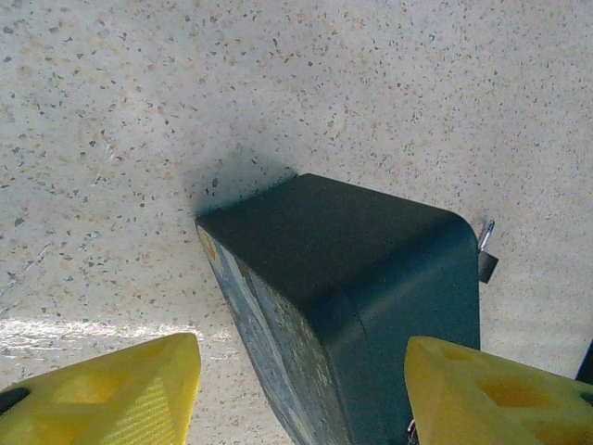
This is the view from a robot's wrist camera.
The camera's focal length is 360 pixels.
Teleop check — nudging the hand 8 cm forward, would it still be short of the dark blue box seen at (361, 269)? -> no
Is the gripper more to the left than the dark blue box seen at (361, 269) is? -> yes
